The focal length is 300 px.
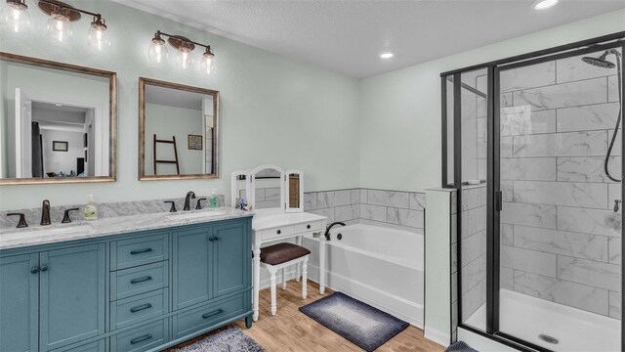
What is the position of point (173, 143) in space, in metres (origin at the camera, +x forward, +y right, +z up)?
(2.55, -1.18, 0.28)

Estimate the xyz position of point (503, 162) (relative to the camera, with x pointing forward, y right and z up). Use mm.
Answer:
(2326, 1480, 102)

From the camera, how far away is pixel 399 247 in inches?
138

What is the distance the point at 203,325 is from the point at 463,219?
2.13 metres

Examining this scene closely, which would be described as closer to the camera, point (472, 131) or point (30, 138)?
point (30, 138)

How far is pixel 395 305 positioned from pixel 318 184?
1.59m

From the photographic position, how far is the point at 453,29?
102 inches

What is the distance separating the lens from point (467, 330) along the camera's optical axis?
2.26 metres

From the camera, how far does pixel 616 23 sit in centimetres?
227

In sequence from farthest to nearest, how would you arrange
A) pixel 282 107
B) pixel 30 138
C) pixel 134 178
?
pixel 282 107 > pixel 134 178 > pixel 30 138

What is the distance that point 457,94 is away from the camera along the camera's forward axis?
250 centimetres

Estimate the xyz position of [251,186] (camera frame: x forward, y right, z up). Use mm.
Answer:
(2955, -601, -101)

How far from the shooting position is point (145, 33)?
2.36 m

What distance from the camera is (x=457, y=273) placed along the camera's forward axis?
7.55 ft

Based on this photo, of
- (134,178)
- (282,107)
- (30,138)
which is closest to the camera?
(30,138)

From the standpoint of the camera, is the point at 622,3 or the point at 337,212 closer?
the point at 622,3

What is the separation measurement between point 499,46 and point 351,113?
5.81 feet

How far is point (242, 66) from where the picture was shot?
116 inches

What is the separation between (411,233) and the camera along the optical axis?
347cm

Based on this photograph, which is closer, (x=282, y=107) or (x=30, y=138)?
(x=30, y=138)

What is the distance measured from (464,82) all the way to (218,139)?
2180 mm

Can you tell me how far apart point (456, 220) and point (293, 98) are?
2.11 meters

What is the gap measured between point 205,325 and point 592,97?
3594mm
